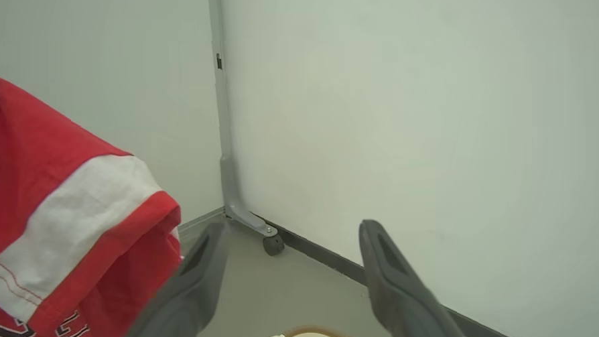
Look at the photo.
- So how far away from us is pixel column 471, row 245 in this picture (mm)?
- It's about 597 mm away.
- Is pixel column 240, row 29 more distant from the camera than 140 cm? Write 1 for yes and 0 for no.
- 0
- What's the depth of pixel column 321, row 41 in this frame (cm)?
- Approximately 70.3 cm.
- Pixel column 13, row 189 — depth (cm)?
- 19.0 cm or so.
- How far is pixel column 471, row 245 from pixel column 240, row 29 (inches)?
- Around 27.8 in.
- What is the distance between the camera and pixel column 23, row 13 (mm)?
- About 578 mm.
